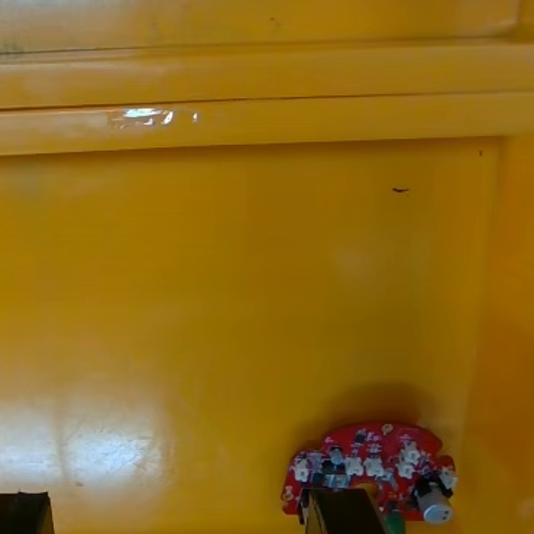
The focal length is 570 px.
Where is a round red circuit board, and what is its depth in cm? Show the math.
Position in the image: (394, 462)
Opposite edges: (290, 466), (454, 473)
Size in the image = sqrt((454 - 290)^2 + (473 - 466)^2) = 164 px
Real size ≈ 9.0 cm
Depth = focal length * real size / size in the image = 570 * 9.0 / 164 = 31.3 cm
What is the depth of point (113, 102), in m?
0.193
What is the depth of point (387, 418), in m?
0.308
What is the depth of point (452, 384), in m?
0.302
